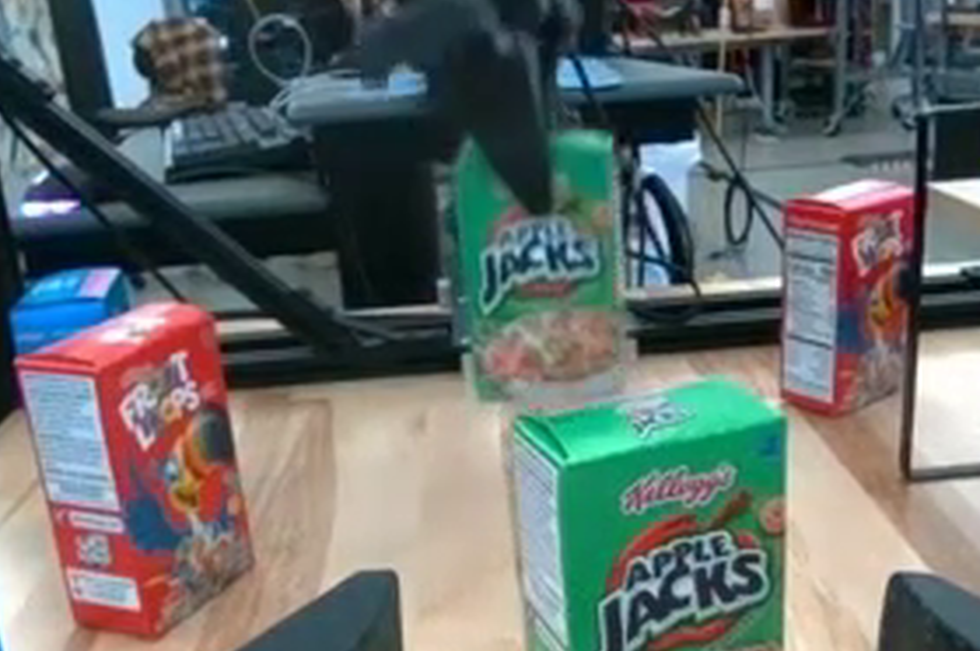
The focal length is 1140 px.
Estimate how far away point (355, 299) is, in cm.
120.2
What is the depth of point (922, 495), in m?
0.55
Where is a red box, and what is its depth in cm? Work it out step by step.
Location: (127, 418)
Edges: (110, 320), (171, 625)
Apparent span = sqrt((171 - 110)^2 + (625 - 320)^2) = 311 px
True span ≈ 12.7 cm
Depth = focal length * true span / apparent span = 1140 * 12.7 / 311 = 46.6 cm
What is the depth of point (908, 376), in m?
0.58
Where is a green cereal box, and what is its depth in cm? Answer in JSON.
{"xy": [649, 474], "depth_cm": 31.7}
